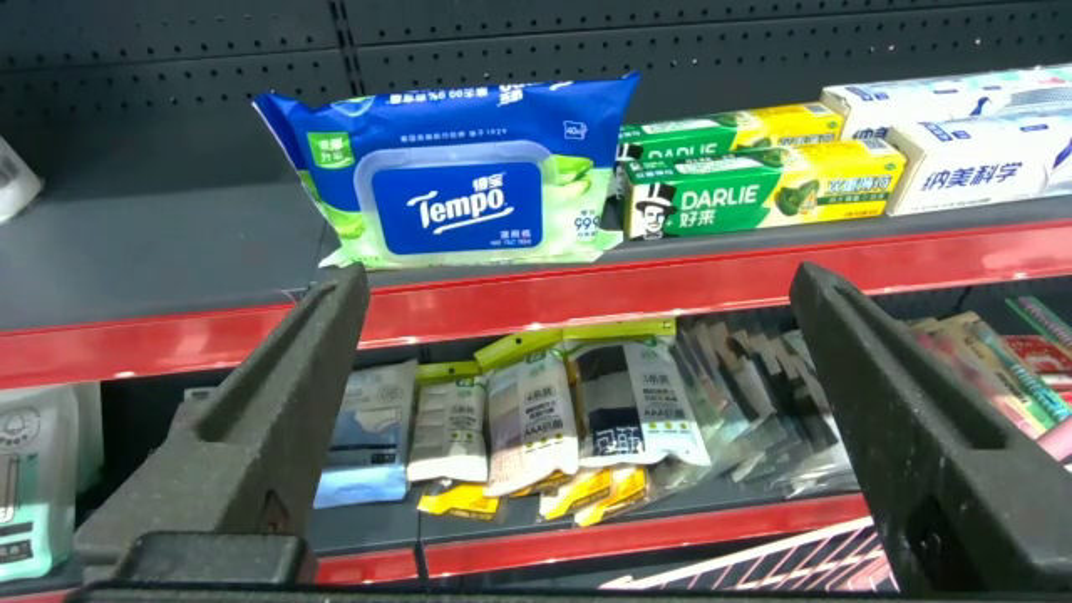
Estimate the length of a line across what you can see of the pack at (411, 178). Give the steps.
Actual span ≈ 18.9 cm
Edge pixels: (303, 184), (612, 167)
Apparent span = √((612 − 303)² + (184 − 167)²) = 309 px
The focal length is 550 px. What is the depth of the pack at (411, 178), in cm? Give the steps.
Distance = focal length × actual span / apparent span = 550 × 18.9 / 309 = 33.6 cm
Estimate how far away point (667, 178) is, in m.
0.38
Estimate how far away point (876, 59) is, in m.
0.62
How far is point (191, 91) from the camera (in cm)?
53.2
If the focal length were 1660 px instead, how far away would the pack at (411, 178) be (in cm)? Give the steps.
Distance = focal length × actual span / apparent span = 1660 × 18.9 / 309 = 101.5 cm
